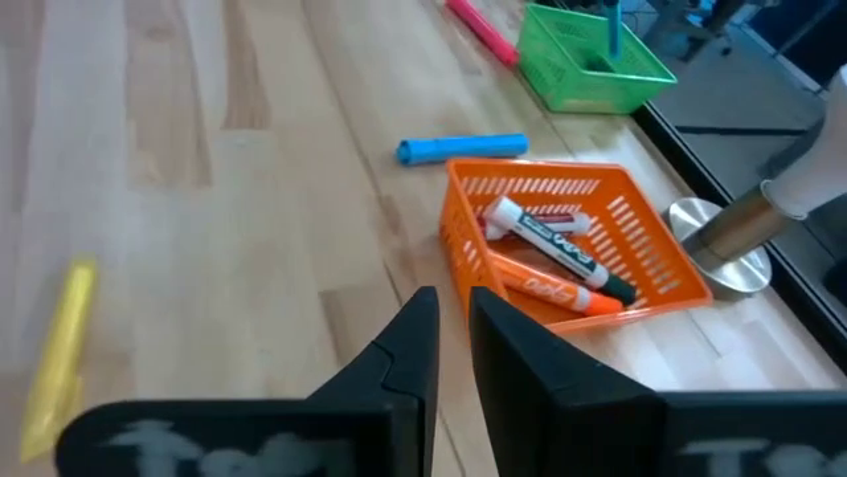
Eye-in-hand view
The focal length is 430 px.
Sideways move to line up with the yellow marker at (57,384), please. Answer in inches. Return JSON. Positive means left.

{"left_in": 6.2}

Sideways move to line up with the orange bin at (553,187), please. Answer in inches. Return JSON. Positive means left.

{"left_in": -3.2}

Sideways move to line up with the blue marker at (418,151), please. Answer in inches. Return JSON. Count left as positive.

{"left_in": 0.5}

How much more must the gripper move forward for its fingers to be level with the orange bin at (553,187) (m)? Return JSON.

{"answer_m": 0.199}

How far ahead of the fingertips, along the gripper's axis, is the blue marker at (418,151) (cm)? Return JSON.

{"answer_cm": 21.9}

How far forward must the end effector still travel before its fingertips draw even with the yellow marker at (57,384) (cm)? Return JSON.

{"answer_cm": 4.2}

